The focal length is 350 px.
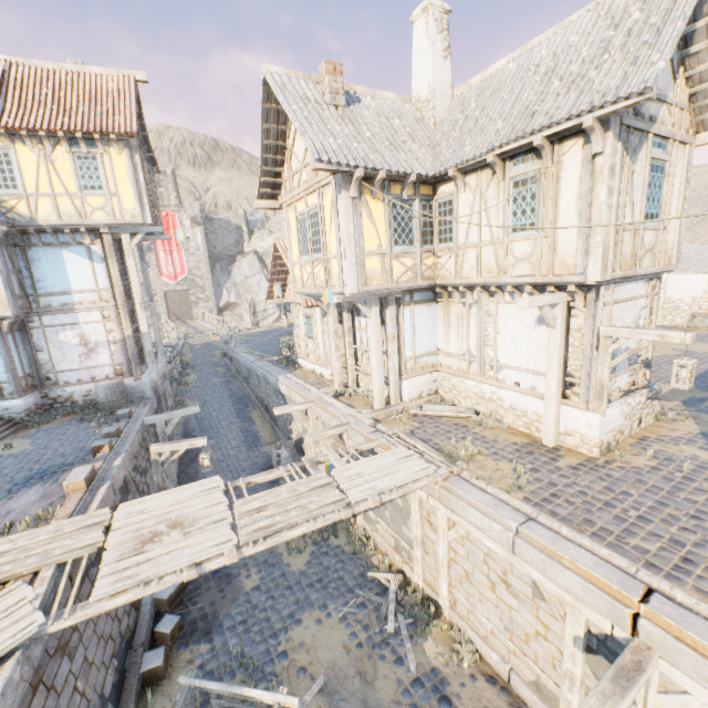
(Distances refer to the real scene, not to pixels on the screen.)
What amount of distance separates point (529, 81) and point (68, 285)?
1643 centimetres

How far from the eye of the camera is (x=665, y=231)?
27.4ft

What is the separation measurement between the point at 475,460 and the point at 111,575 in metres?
7.27

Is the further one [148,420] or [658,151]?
[148,420]

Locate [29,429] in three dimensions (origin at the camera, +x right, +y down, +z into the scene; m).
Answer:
(-11.44, 2.67, 12.48)

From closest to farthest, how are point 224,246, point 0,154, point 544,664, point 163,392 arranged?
point 544,664 → point 0,154 → point 163,392 → point 224,246

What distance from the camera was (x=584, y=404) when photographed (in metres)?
8.30

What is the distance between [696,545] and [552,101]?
8.53 metres

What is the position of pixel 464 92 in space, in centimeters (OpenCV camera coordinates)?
(344, -817, 1105)

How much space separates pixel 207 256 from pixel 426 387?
4363 cm

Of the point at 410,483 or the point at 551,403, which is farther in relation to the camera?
the point at 551,403

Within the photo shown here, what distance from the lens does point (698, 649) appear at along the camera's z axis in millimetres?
4094

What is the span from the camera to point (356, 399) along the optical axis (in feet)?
42.6

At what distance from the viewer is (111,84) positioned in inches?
538

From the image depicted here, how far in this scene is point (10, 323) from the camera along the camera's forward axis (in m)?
12.8

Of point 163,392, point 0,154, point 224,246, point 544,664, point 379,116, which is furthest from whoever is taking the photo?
point 224,246

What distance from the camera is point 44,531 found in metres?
6.64

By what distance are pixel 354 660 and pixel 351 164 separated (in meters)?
10.9

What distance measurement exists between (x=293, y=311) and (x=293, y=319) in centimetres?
43

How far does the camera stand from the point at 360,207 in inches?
361

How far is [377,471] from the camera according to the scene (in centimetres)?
779

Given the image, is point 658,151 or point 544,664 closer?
point 544,664

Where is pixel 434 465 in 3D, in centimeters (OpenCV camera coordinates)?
(183, 253, 807)
